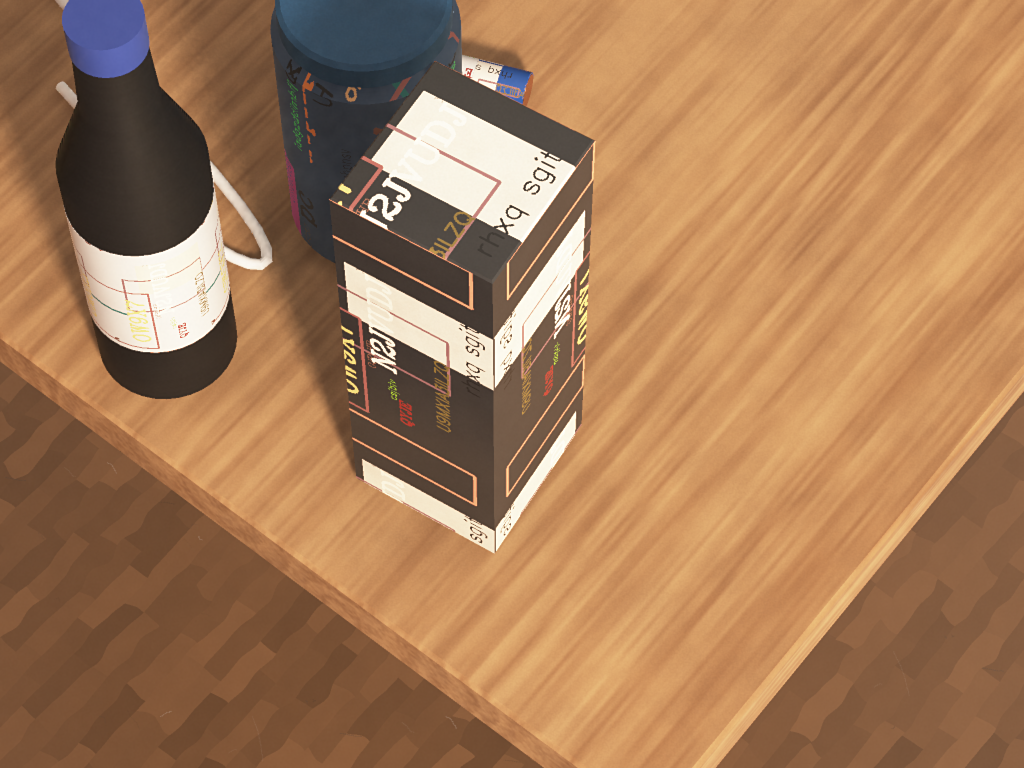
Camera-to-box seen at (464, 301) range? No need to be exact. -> 103 cm
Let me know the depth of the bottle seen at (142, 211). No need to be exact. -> 110 cm
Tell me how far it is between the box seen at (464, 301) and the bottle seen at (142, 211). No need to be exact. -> 15 cm
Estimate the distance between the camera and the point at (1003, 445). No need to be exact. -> 217 cm
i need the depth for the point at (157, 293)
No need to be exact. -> 115 cm
